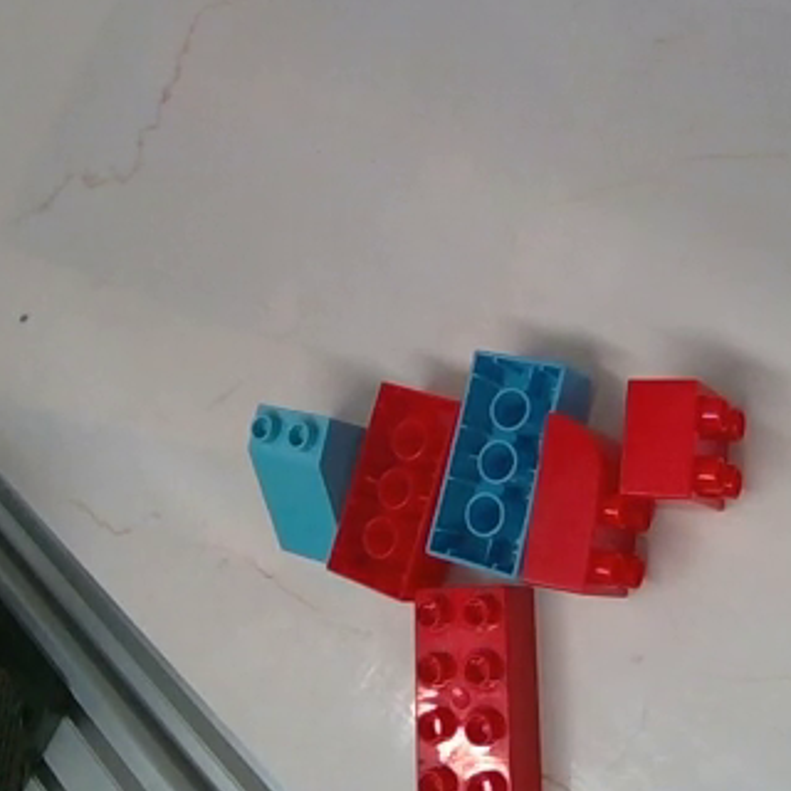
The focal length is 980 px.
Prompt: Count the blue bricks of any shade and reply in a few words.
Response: Two blue bricks

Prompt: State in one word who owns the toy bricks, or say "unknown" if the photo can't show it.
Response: Unknown

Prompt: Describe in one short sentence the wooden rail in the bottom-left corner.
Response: The rail in the bottom-left corner looks like silvery metal, not wood.

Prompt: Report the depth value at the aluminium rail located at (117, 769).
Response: About 14.9 inches

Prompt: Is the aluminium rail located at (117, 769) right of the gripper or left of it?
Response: Left

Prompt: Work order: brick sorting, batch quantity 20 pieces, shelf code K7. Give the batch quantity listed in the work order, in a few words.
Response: 20 pieces

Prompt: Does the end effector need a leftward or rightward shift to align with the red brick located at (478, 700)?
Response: Right

